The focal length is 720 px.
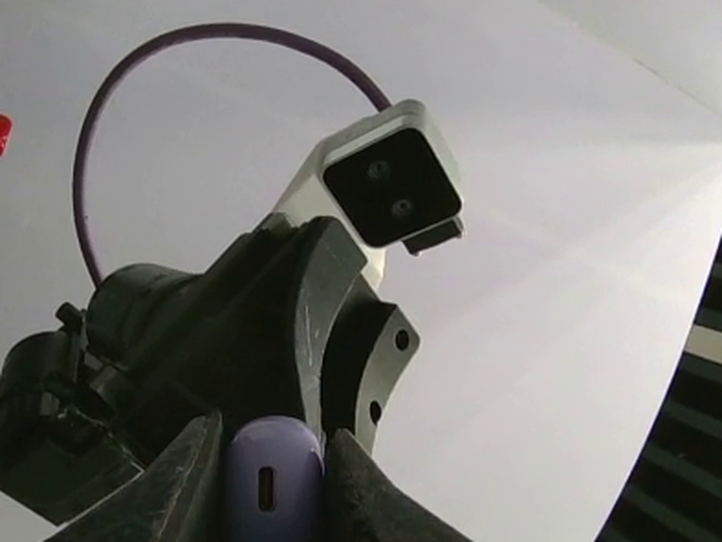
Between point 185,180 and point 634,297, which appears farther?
point 634,297

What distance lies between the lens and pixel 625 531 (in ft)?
7.488

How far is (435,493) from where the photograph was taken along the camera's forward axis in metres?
0.904

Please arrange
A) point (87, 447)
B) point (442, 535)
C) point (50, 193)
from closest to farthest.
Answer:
1. point (442, 535)
2. point (87, 447)
3. point (50, 193)

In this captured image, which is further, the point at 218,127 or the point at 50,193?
the point at 218,127

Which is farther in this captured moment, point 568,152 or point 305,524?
point 568,152

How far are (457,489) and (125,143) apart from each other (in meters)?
0.579

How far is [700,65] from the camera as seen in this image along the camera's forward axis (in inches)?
35.12

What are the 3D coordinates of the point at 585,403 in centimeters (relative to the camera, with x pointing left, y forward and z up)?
(-29.3, 96.8, -17.6)

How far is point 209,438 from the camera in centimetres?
12.3

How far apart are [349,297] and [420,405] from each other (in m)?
0.637

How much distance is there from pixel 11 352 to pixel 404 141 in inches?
8.45

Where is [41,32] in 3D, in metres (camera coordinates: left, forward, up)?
(0.296, 0.656, 0.222)

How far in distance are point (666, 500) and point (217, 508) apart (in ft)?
7.771

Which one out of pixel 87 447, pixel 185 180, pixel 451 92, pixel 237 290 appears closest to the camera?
pixel 237 290

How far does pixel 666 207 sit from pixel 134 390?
0.889 meters

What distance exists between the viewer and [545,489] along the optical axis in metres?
0.967

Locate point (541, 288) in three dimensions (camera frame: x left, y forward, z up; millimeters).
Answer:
(-219, 915, -23)

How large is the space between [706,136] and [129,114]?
0.723m

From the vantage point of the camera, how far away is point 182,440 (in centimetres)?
12.1

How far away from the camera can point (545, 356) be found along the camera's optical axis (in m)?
0.932

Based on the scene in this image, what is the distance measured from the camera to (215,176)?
2.429 ft

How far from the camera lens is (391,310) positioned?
0.263 meters
